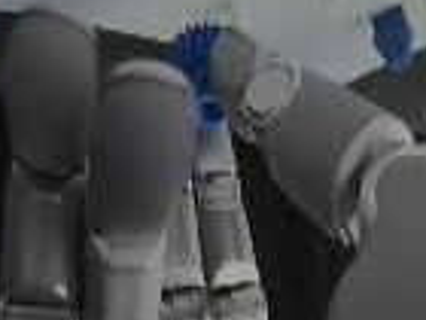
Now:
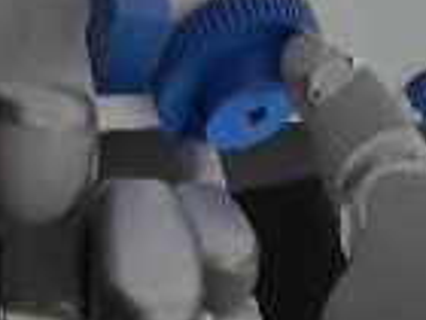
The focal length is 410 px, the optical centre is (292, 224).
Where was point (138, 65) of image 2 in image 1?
moved
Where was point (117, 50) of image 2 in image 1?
moved
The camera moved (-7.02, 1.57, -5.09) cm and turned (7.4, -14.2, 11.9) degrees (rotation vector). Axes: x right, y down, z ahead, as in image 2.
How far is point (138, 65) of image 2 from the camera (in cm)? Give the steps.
Match in image 1: it moved, so can't triangulate
Estimated depth ≈ 8.1 cm
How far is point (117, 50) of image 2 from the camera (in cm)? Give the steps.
Match in image 1: it moved, so can't triangulate
Estimated depth ≈ 7.4 cm
